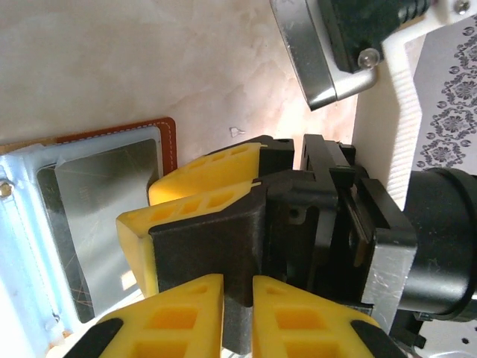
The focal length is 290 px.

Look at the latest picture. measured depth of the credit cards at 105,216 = 0.135 meters
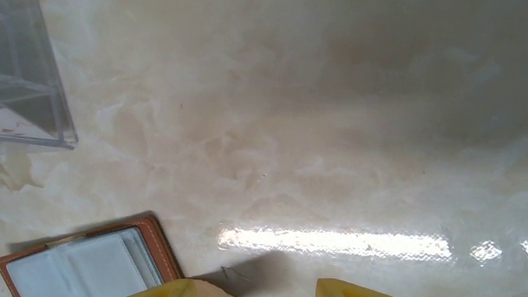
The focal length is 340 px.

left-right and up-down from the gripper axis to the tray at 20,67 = left: 0.116 meters; up: 0.044 meters
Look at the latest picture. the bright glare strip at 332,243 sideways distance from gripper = right: 0.033 meters
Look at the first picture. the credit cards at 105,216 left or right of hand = left
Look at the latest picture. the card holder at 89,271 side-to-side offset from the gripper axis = left: 0.100 meters
